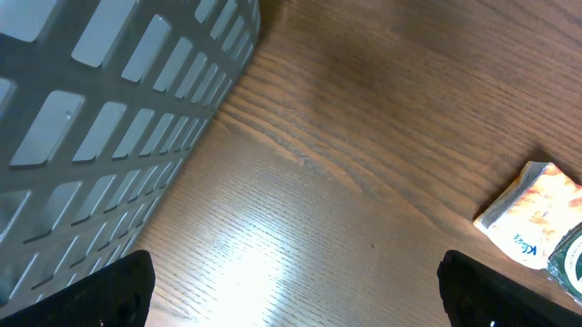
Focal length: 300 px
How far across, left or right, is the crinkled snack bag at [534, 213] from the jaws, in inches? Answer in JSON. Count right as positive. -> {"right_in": 7.6}
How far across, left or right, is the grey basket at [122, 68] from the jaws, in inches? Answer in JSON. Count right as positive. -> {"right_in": -2.6}
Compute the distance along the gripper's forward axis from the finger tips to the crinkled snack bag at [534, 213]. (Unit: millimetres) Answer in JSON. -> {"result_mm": 121}
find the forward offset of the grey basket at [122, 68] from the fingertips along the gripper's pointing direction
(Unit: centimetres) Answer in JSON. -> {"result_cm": 4.9}
